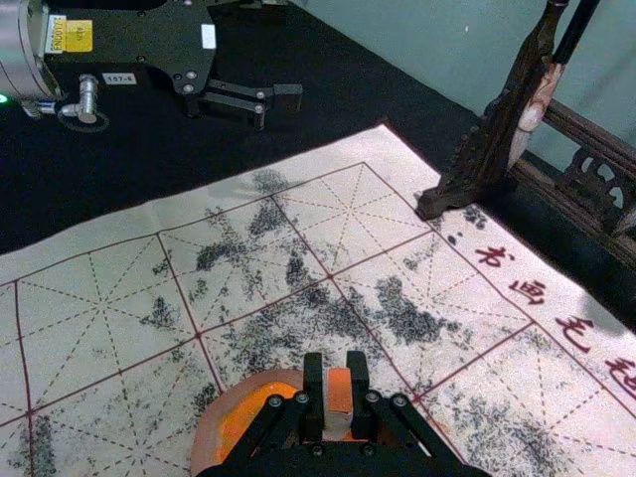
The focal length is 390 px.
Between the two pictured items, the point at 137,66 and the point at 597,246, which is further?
the point at 597,246

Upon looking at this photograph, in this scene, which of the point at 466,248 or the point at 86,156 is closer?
the point at 466,248

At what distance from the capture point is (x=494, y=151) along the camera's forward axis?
28.9 centimetres

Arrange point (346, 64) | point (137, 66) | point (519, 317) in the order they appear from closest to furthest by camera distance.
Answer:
1. point (137, 66)
2. point (519, 317)
3. point (346, 64)

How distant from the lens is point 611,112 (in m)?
0.32

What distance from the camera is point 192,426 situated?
0.707 ft

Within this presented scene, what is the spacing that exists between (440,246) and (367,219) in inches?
2.45

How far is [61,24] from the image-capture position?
22.7 centimetres

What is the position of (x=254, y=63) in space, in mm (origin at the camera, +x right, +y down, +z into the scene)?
(-78, -227, 503)

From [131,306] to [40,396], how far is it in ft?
0.23

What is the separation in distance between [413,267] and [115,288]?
0.700ft

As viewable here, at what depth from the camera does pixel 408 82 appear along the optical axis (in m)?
0.47

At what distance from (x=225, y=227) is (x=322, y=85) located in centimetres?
24.6

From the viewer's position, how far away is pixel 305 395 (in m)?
0.14

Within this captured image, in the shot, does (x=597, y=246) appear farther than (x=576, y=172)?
Yes

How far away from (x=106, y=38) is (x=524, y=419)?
1.070 feet

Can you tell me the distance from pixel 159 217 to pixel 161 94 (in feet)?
0.65

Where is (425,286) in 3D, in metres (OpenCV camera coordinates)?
(0.079, 0.034, 0.280)

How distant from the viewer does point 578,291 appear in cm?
27.4

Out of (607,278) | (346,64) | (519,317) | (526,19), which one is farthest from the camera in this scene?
(346,64)

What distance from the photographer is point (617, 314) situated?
263 millimetres

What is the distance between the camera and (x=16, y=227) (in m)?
0.30

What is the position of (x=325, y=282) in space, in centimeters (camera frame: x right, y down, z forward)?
(0.7, 3.1, 28.0)
